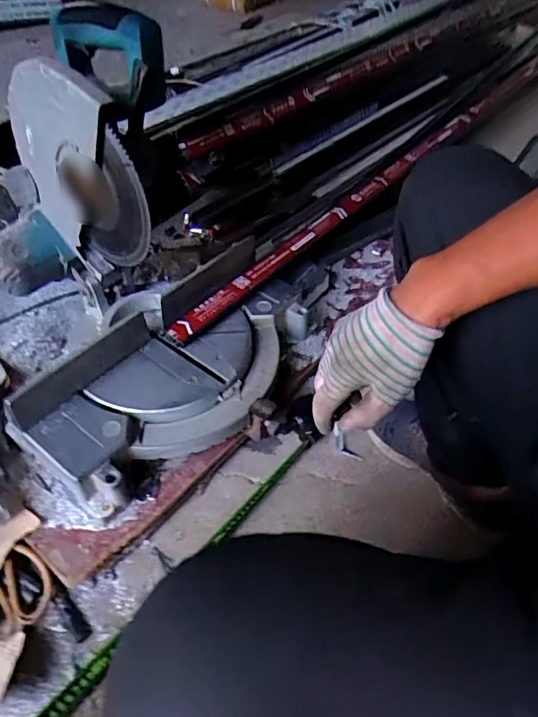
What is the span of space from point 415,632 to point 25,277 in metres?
0.72

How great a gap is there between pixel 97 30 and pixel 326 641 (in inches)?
26.37

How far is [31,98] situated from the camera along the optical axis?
1.992 ft

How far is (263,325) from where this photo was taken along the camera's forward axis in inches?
33.49

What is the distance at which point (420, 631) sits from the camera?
0.22 meters

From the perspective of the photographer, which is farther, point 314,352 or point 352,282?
point 352,282

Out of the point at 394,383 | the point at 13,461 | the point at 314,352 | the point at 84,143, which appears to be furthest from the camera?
the point at 314,352

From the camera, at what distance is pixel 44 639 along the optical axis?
60.7 cm

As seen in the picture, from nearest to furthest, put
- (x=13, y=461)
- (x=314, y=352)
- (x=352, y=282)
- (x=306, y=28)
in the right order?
(x=13, y=461) → (x=314, y=352) → (x=352, y=282) → (x=306, y=28)

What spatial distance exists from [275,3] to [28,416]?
2040 mm

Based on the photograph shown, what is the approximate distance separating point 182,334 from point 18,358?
0.31 meters

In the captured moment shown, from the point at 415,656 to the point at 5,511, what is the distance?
601 mm

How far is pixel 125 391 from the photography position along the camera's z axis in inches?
28.10

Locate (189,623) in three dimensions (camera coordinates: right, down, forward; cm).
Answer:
(-3.5, 11.6, 22.3)

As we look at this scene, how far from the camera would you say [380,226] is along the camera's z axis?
1137mm

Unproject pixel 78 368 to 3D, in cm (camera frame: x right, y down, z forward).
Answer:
(-26.4, 1.4, 70.2)

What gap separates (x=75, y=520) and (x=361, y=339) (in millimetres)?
469

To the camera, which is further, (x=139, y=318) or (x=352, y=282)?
(x=352, y=282)

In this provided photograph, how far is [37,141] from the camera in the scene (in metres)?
0.67

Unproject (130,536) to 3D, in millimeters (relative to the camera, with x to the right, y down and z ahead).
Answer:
(-181, 232, 660)

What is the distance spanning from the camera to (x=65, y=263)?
794 millimetres

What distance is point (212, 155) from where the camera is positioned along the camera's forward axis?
1132mm

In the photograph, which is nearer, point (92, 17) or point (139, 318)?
point (92, 17)
